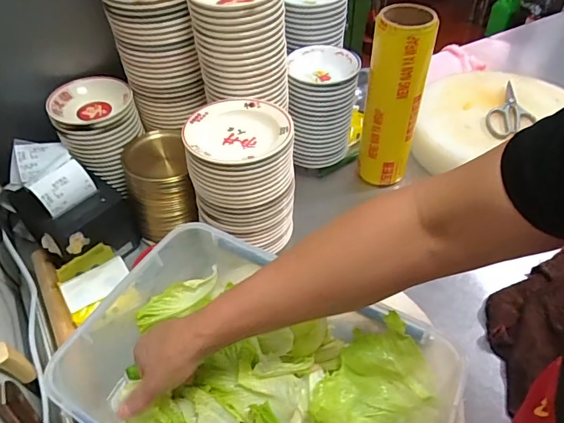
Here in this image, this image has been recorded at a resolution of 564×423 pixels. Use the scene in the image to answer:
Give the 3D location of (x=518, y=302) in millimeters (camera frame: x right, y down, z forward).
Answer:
(340, 131, 634)

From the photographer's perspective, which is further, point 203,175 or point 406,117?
point 406,117

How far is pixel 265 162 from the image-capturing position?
57.0cm

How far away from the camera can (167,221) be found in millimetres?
711

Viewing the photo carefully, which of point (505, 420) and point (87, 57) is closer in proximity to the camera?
point (505, 420)

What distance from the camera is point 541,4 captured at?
1980 mm

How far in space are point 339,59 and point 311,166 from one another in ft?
0.648

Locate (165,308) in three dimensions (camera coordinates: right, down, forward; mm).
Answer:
(-136, 114, 516)

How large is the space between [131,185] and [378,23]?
17.38 inches

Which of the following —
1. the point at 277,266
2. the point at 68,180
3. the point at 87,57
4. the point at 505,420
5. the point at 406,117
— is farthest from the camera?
the point at 87,57

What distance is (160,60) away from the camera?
2.180ft

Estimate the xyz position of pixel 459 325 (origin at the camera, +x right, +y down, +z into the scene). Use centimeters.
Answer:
(25.1, 16.2, 62.7)

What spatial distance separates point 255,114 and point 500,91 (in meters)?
0.557

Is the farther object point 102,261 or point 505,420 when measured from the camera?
point 102,261

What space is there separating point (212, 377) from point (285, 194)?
10.74 inches

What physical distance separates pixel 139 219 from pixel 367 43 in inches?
81.16

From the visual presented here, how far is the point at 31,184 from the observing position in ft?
2.030

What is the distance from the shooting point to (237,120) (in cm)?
62.9

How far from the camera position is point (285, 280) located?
0.376m

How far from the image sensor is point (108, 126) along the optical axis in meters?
0.682

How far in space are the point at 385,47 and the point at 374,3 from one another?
1.887 metres

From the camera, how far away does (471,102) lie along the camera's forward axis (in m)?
0.879

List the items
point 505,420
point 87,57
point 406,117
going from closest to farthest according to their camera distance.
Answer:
point 505,420 < point 406,117 < point 87,57
